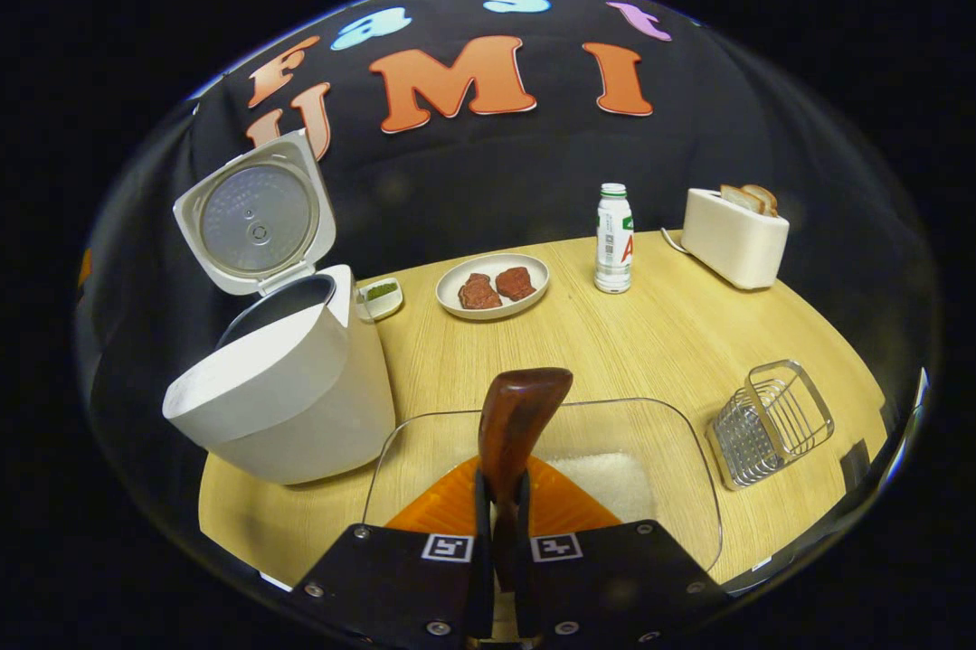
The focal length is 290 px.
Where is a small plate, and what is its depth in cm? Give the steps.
Location: (491, 264)
Edges: (437, 298), (549, 275)
Size in pixels = sqrt((549 - 437)^2 + (298 - 275)^2) = 114 px
True size ≈ 20.8 cm
Depth = focal length * true size / size in pixels = 290 * 20.8 / 114 = 52.9 cm
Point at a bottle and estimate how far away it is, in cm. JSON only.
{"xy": [616, 221], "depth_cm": 36.9}
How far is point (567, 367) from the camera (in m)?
0.344
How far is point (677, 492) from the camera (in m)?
0.178
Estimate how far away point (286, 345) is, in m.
0.156
